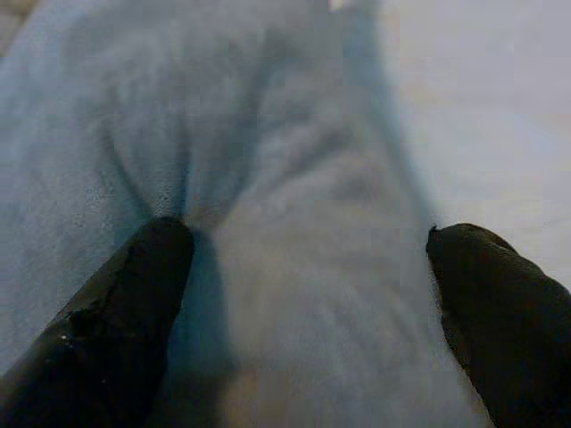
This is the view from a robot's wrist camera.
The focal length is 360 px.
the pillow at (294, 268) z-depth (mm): 94
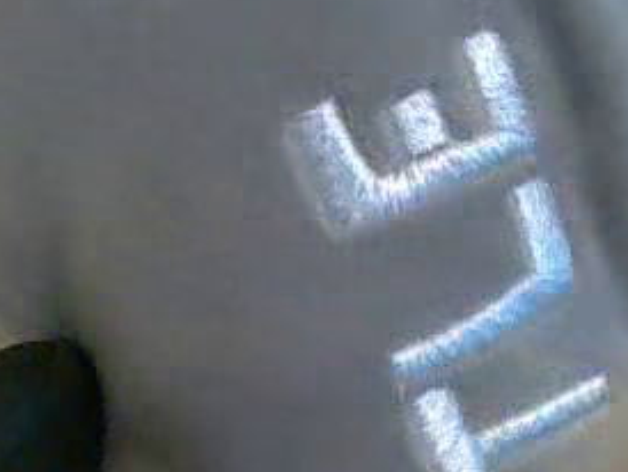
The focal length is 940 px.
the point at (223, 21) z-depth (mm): 84
